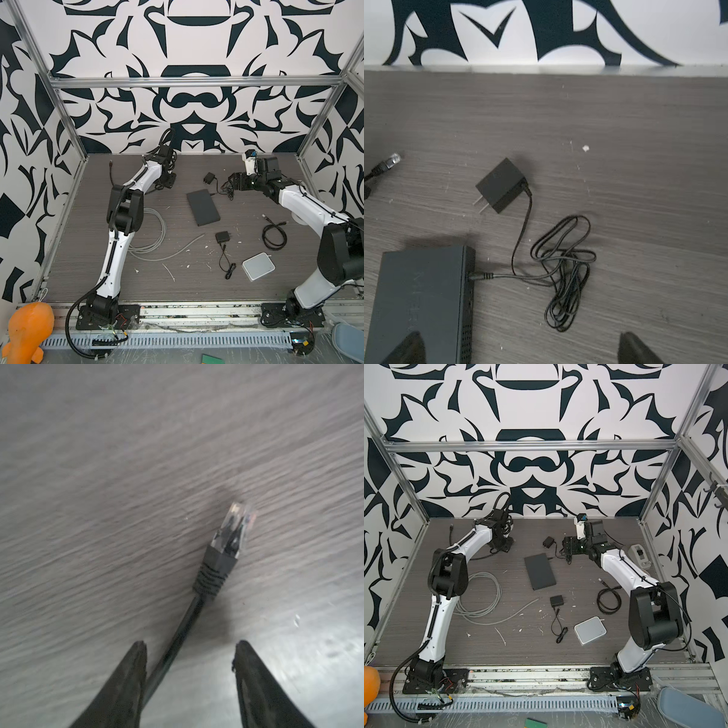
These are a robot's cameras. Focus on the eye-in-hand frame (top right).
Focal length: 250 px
Q: For alignment with the switch at column 419, row 296, would you move the gripper left or right? Tell me briefly.
A: Confirmed: left.
Q: how far ahead of the gripper tips is the black adapter at column 500, row 185 along its axis
Measure in mm. Tell me briefly.
A: Approx. 196 mm.
Q: Depth to the switch at column 419, row 296, please. Measure in mm. Tell me briefly.
A: Somewhere near 256 mm.
Q: left or right for the thin black barrel plug at column 481, row 276
Reply in plain English.
A: Left for the thin black barrel plug at column 481, row 276.
Q: Can you confirm the black adapter at column 500, row 185 lies to the right of the end effector? Reply YES or NO.
A: NO
